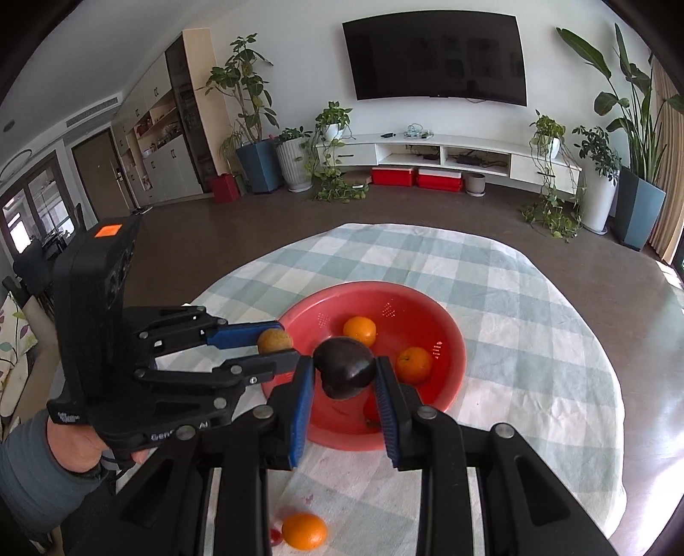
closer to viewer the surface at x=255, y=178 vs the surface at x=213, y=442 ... surface at x=213, y=442
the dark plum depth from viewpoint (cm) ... 11
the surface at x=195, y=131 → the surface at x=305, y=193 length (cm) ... 186
